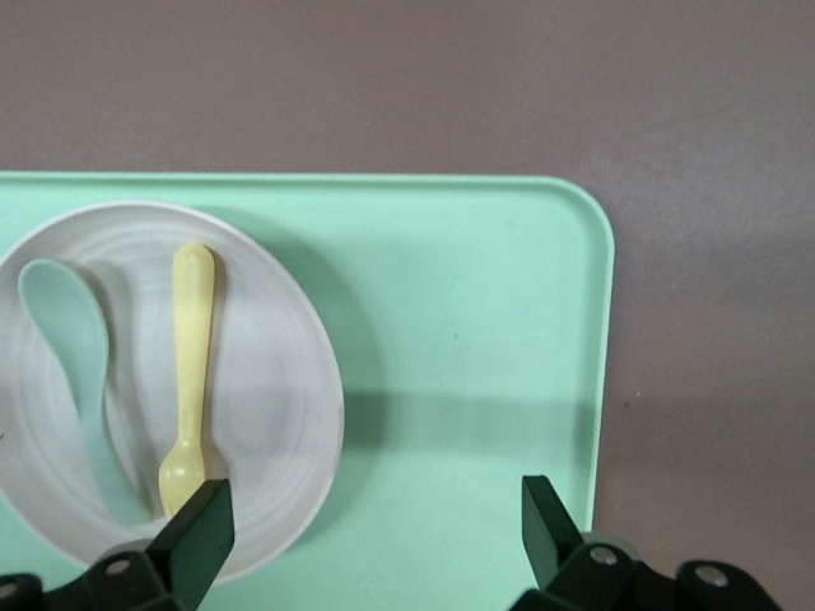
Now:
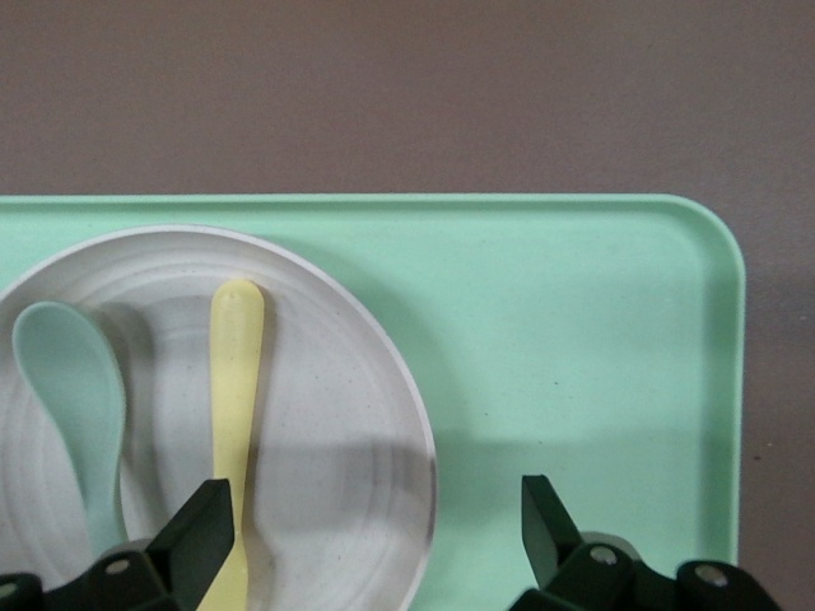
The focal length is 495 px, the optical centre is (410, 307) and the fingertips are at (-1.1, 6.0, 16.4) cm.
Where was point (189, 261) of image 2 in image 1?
[154, 228]
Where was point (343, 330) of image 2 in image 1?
[277, 288]
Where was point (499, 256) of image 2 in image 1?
[411, 227]
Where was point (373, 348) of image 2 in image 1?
[299, 306]
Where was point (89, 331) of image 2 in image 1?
[78, 284]
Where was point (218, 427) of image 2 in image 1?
[181, 364]
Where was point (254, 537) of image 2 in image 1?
[211, 448]
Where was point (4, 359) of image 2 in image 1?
[13, 304]
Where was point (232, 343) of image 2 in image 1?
[189, 296]
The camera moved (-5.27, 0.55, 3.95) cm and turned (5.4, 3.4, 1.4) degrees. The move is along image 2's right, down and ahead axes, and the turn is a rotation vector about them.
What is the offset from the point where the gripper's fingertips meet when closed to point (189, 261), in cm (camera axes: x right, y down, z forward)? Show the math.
In image 1: (154, 228)
Lens distortion: small
Without the rotation = (154, 228) rotated by (-5.4, -3.4, -1.4) degrees = (117, 280)
Disparity in x = 117 - 189 = -72 px
Pixels from centre = 117 - 410 = -293 px
Depth = (focal length * move right - pixels from centre * move ahead) / disparity = (495 * (-5.27) - (-293) * 3.95) / (-72) = (-2608.65 - (-1157.35)) / (-72) = -1451.3 / (-72) = 20.2 cm
Right of the camera = (x - centre x) * depth / focal length = (189 - 410) * 20.2 / 495 = -9.0 cm
Down from the camera = (y - centre y) * depth / focal length = (261 - 307) * 20.2 / 495 = -1.9 cm
Offset = (right, down, depth) - fingertips = (-9.0, -1.9, 20.2) - (-1.1, 6.0, 16.4) = (-7.9, -7.9, 3.8) cm
Is that point where the fingertips would close? no
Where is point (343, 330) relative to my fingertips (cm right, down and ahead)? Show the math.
In image 1: (277, 288)
Lens distortion: small
Without the rotation = (277, 288) rotated by (-5.4, -3.4, -1.4) degrees = (245, 338)
Disparity in x = 245 - 343 = -98 px
Pixels from centre = 245 - 410 = -165 px
Depth = (focal length * move right - pixels from centre * move ahead) / disparity = (495 * (-5.27) - (-165) * 3.95) / (-98) = (-2608.65 - (-651.75)) / (-98) = -1956.9 / (-98) = 20.0 cm
Right of the camera = (x - centre x) * depth / focal length = (343 - 410) * 20.0 / 495 = -2.7 cm
Down from the camera = (y - centre y) * depth / focal length = (330 - 307) * 20.0 / 495 = 0.9 cm
Offset = (right, down, depth) - fingertips = (-2.7, 0.9, 20.0) - (-1.1, 6.0, 16.4) = (-1.6, -5.1, 3.6) cm
Is that point where the fingertips would close? no
